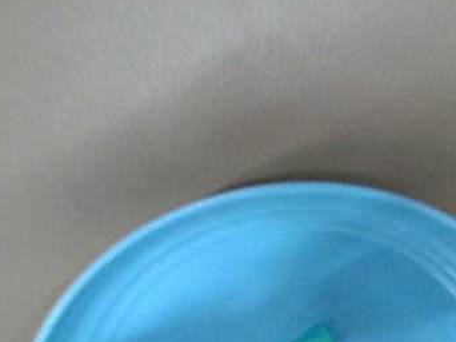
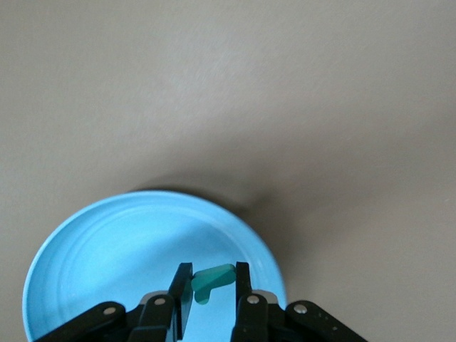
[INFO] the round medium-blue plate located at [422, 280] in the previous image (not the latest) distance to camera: 7.0 inches
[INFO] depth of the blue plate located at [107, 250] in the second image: 8.6 inches
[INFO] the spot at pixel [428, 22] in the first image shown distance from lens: 6.7 inches
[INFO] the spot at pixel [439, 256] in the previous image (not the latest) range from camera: 6.7 inches
